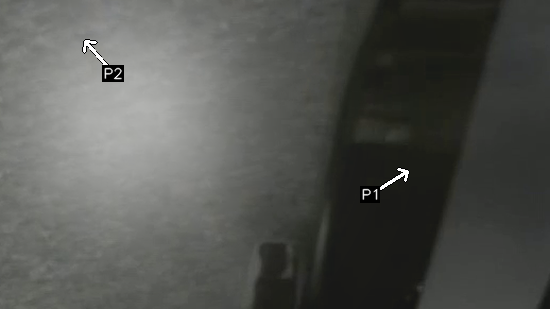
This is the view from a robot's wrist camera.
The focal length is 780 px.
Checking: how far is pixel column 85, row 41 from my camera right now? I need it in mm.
164 mm
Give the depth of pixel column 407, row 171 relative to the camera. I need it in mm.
108 mm
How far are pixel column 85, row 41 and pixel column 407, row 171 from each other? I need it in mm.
84 mm
